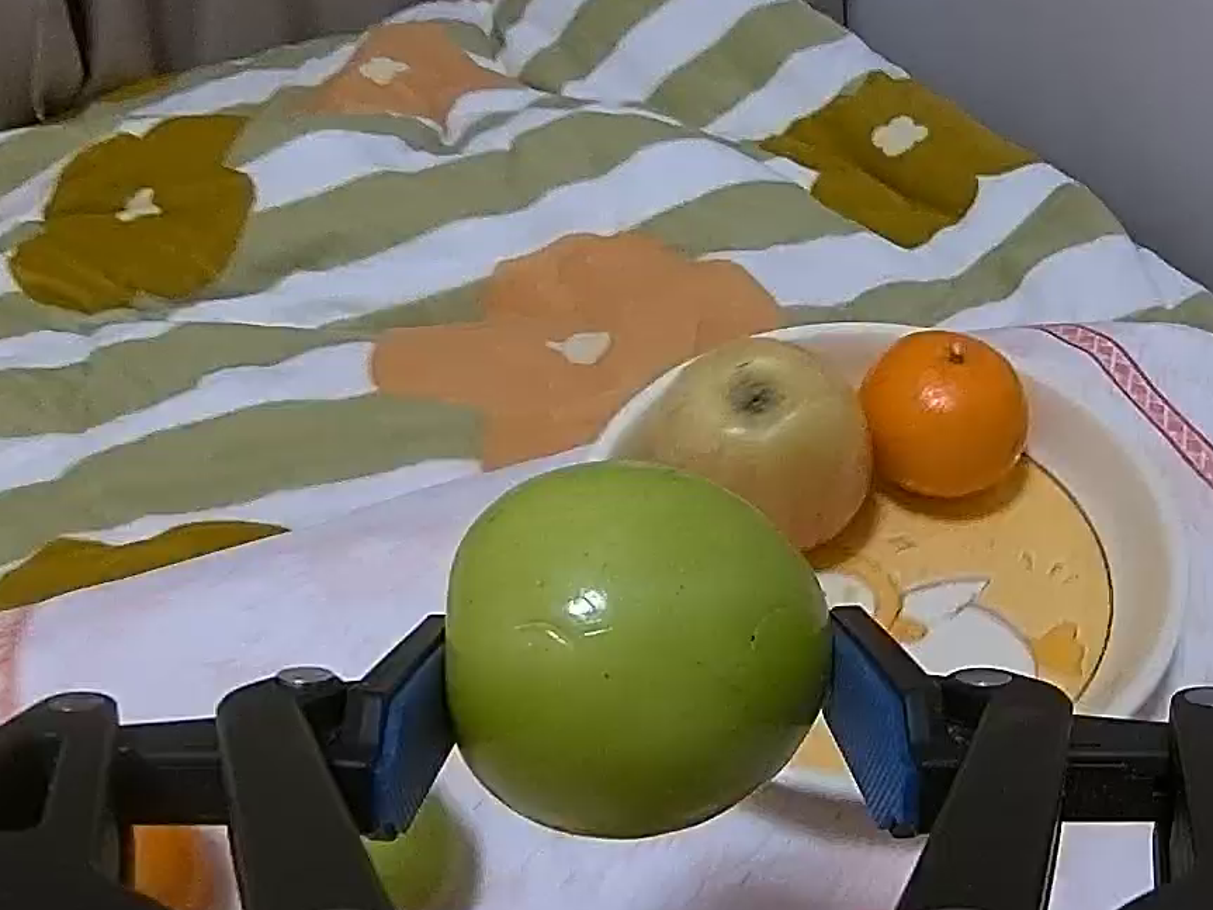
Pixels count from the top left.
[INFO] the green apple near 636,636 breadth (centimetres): 5.1
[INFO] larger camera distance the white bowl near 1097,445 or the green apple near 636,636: white bowl
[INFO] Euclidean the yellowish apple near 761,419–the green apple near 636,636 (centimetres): 20.1
